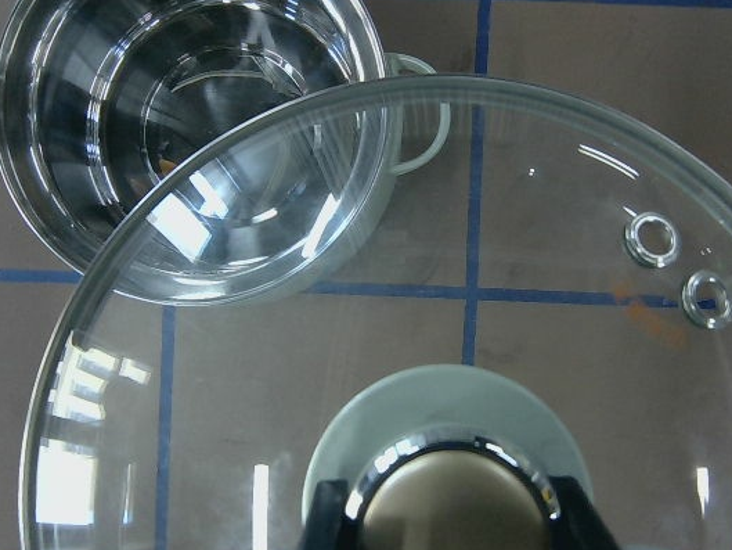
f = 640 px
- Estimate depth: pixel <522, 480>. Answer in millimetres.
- Its depth is about 131 mm.
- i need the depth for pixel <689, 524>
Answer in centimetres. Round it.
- I'd estimate 46 cm.
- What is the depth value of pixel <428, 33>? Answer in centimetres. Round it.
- 50 cm, roughly.
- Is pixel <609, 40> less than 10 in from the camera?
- no
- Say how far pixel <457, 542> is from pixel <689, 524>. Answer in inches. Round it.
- It comes to 17 in.
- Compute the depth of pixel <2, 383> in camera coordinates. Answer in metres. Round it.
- The depth is 0.53 m.
